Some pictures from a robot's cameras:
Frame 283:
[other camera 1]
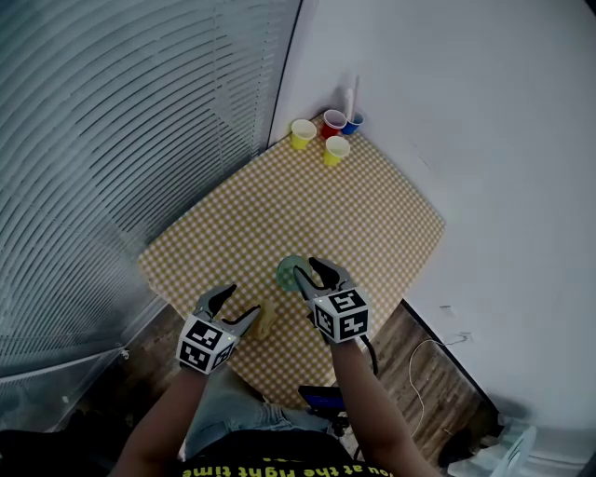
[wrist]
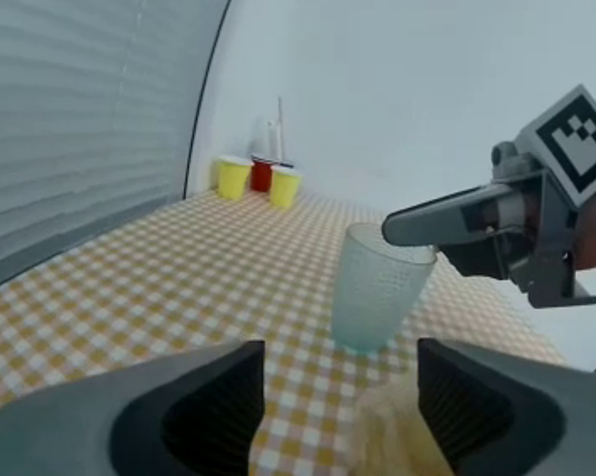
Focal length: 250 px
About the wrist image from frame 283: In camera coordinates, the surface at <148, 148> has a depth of 35 centimetres.
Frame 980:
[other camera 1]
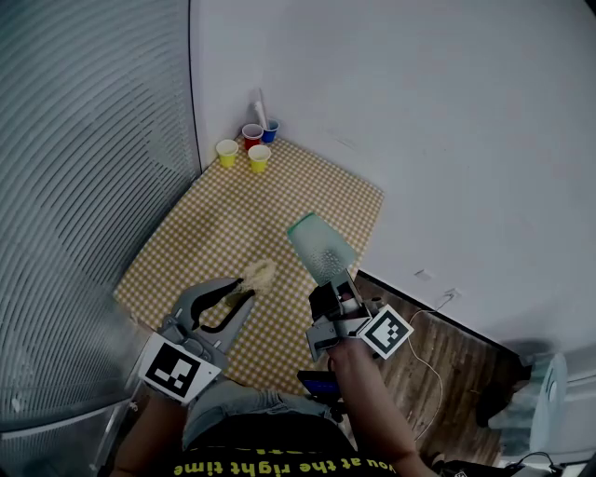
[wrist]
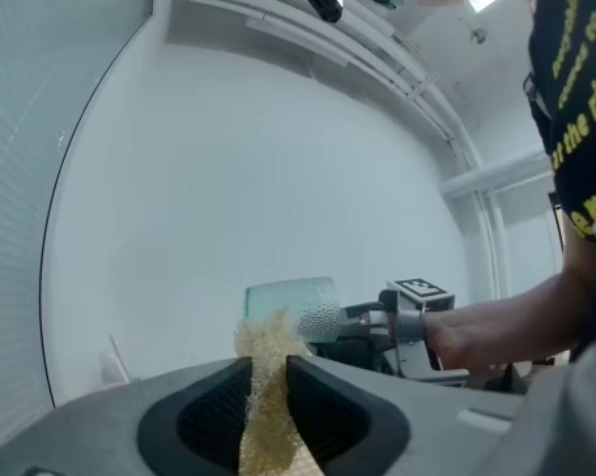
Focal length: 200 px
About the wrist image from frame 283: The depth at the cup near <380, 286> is 18 centimetres.
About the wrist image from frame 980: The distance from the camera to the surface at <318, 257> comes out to 94 centimetres.
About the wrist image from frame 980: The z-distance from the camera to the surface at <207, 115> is 85 centimetres.
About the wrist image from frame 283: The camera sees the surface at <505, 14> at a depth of 44 centimetres.
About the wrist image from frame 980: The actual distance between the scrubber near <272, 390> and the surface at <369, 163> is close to 156 centimetres.
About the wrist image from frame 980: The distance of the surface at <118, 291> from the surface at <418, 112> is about 281 centimetres.
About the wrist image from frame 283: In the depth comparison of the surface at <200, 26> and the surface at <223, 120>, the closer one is the surface at <200, 26>.
